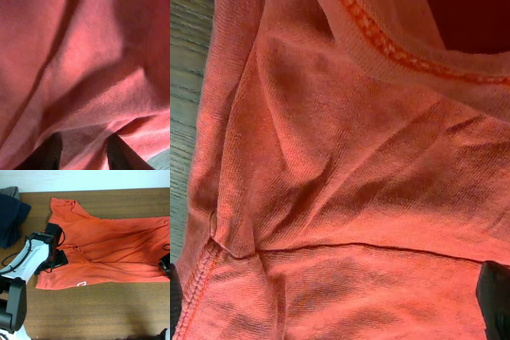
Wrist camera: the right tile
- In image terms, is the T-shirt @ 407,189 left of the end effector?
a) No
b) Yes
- a
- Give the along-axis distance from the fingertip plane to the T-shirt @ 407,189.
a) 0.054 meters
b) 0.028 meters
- b
